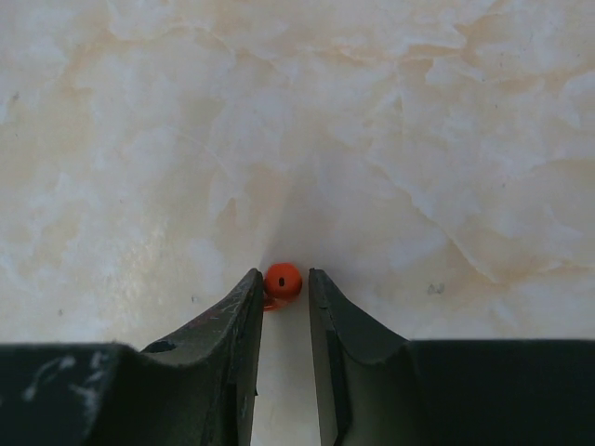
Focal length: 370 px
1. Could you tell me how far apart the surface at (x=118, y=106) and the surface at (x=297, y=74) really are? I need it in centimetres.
8.2 cm
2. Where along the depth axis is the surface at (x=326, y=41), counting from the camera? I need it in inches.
6.1 in
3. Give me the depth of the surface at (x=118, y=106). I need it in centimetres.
16.4 cm
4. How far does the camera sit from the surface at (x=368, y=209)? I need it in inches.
5.9 in
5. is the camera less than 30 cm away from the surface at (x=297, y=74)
Yep
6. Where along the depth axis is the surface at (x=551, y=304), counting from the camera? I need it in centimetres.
14.3 cm
